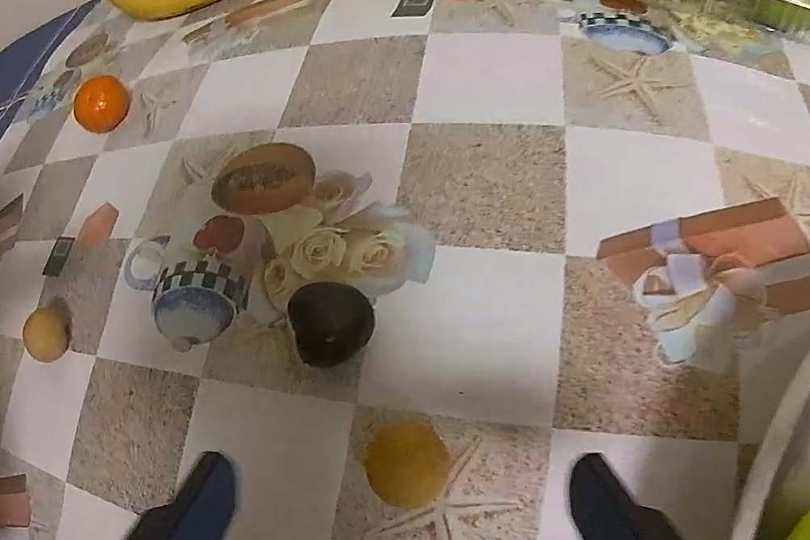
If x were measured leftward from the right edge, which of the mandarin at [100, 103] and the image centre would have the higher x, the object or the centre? the object
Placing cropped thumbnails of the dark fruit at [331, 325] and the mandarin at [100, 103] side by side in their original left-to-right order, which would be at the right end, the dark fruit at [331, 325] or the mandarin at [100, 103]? the dark fruit
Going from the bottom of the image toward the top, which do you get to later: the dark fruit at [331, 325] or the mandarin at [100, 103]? the mandarin
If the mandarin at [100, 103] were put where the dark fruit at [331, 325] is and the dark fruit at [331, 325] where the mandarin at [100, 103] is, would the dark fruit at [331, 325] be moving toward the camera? no
